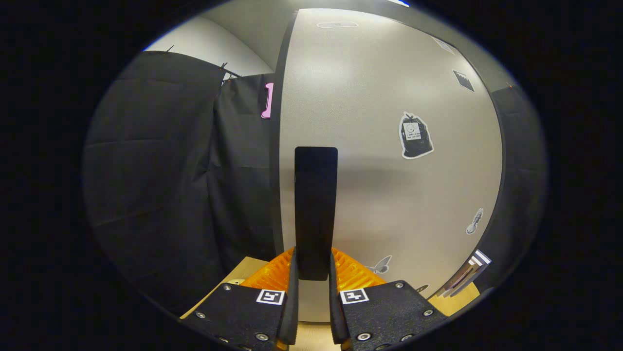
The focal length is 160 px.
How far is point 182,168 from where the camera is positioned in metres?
0.643

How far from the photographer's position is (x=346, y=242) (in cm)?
15.4

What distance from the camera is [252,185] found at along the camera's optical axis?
0.817 metres

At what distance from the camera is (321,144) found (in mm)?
138

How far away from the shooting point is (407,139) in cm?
13.3

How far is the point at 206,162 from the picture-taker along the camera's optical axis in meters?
0.809

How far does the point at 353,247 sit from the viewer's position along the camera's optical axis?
15.5 cm

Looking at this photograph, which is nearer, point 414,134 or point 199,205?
point 414,134

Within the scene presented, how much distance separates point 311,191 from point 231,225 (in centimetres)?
91.8

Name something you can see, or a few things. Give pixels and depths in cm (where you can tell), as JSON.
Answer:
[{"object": "light wooden tabletop", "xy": [457, 300]}, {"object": "black bag sticker", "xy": [415, 136], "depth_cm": 13.2}, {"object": "grey cabinet door", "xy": [389, 194], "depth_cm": 14.4}, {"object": "tall black handle", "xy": [315, 204], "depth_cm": 11.3}]

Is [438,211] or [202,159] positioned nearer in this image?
[438,211]

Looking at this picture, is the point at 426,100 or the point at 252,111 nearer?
the point at 426,100

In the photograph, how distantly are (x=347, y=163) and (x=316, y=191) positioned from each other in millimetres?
49

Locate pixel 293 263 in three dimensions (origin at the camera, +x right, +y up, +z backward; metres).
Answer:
(-0.018, -0.074, -0.112)

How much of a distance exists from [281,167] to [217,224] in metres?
0.948

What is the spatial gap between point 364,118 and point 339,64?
78 mm

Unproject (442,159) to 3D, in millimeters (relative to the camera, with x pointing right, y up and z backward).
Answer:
(139, 28, -133)

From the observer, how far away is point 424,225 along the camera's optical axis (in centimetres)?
14.8
